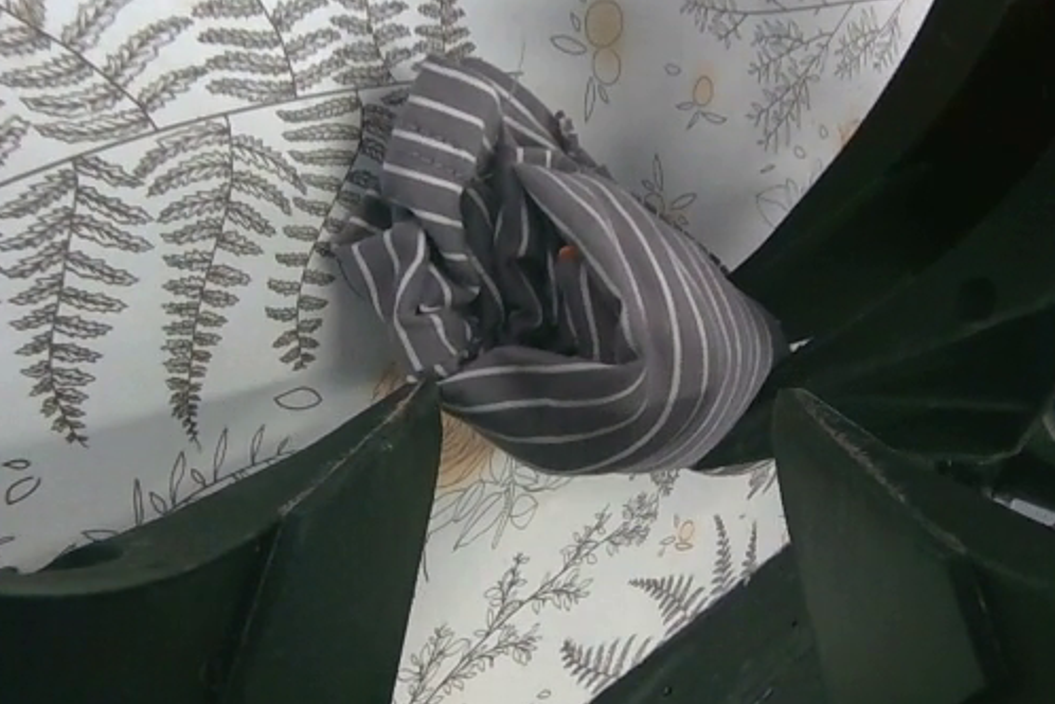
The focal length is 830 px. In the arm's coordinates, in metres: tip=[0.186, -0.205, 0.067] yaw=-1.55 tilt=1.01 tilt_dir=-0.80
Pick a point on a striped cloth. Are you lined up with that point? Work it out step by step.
Striped cloth: at (575, 327)
Going straight down, the gripper lands at: (605, 405)
Error right in the image ≈ 0.004 m
Error up in the image ≈ 0.011 m
Image right, in the arm's axes = (cos(yaw), sin(yaw)) = (cos(-1.55), sin(-1.55)) = (0.021, -1.000)
Image up, in the arm's axes = (-sin(yaw), cos(yaw)) = (1.000, 0.021)
Move = error right × image right + error up × image up = 0.004 × (0.021, -1.000) + 0.011 × (1.000, 0.021) = (0.011, -0.004) m
Target = tip + move = (0.186, -0.205) + (0.011, -0.004) = (0.197, -0.209) m
Distance to move = √(0.011² + (-0.004)²) = 0.012 m
Lined up (within 0.02 m)? 0.012 < 0.02, so yes
